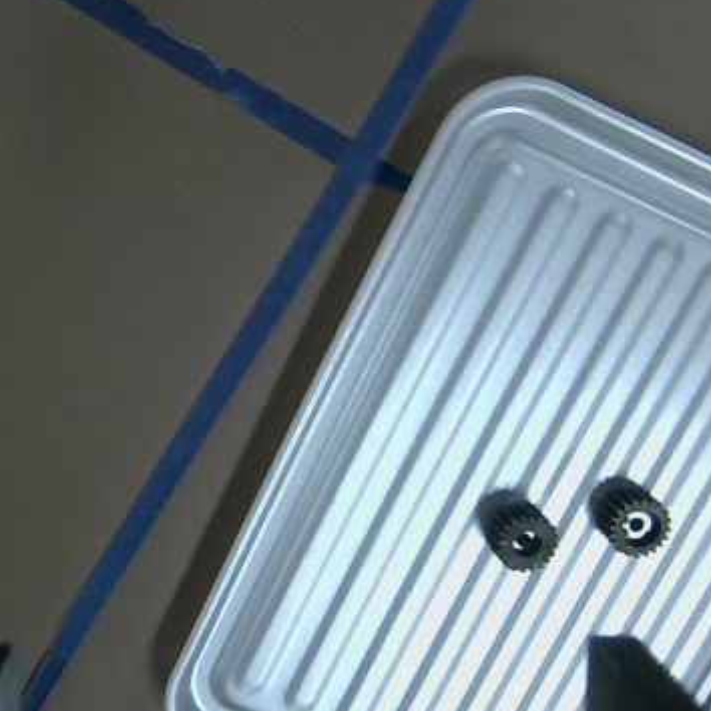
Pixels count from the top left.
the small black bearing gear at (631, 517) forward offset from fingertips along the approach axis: 15.8 centimeters
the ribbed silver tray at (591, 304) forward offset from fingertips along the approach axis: 14.8 centimeters
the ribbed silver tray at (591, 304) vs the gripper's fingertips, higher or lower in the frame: higher
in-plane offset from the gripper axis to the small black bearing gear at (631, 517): right: 12.6 centimeters, down: 2.6 centimeters
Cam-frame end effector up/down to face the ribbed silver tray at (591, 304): up
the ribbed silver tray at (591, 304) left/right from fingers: right: 10.5 centimeters
